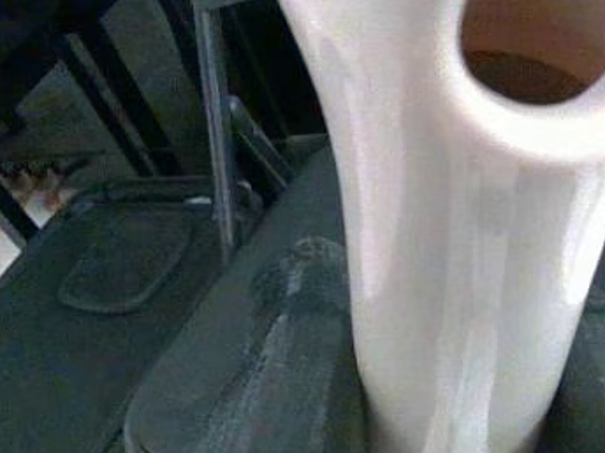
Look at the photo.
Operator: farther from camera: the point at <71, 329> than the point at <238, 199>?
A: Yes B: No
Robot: A
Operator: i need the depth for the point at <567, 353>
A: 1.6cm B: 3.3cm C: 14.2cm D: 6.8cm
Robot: D
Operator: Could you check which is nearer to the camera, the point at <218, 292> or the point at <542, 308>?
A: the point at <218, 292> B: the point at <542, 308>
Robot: B
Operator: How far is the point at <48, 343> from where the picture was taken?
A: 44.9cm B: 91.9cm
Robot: B
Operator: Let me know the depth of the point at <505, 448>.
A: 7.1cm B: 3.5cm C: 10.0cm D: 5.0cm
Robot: A
